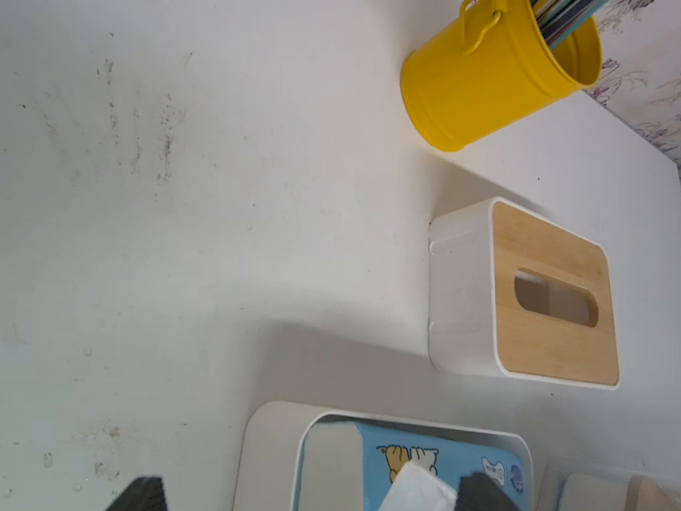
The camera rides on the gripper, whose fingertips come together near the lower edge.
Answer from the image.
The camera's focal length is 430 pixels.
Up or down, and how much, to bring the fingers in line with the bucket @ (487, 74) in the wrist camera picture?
up: 2.1 inches

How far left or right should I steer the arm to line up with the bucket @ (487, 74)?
right: 4.8 inches

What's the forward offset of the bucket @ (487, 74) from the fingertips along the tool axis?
10.4 inches

